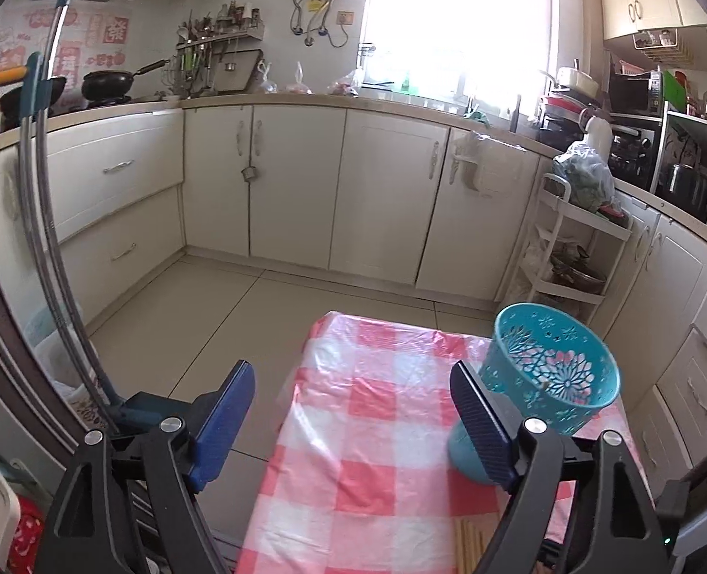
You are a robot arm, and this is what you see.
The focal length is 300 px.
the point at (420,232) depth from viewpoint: 123.0 centimeters
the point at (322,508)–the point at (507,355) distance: 21.7 centimeters
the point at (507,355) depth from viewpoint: 20.6 centimeters
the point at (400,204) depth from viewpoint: 117.9 centimeters
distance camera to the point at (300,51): 129.7 centimeters
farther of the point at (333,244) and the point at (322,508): The point at (333,244)
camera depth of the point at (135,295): 113.3 centimeters
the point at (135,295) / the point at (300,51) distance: 156.9 centimeters
